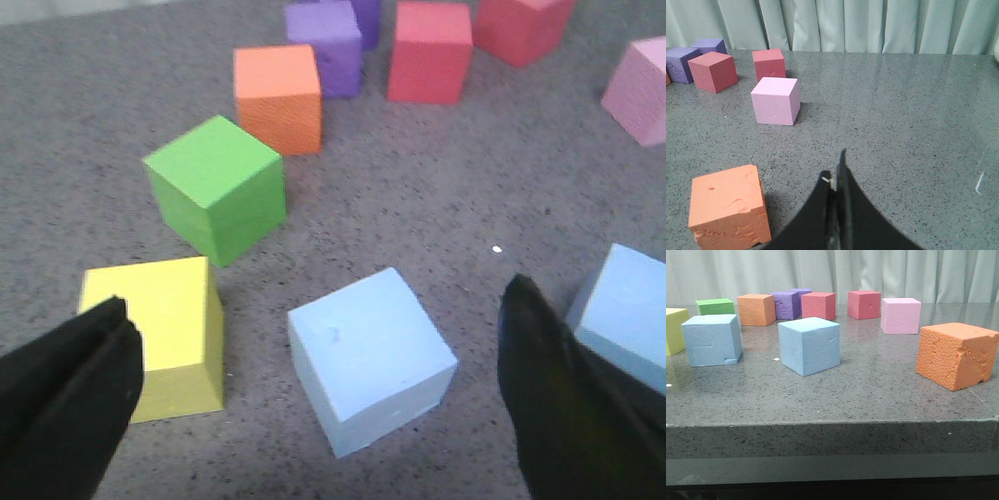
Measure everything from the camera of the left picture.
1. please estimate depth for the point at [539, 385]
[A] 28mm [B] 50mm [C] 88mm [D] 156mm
C
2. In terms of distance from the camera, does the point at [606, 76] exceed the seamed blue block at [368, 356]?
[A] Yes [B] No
A
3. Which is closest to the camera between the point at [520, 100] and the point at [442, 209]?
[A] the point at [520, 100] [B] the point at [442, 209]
B
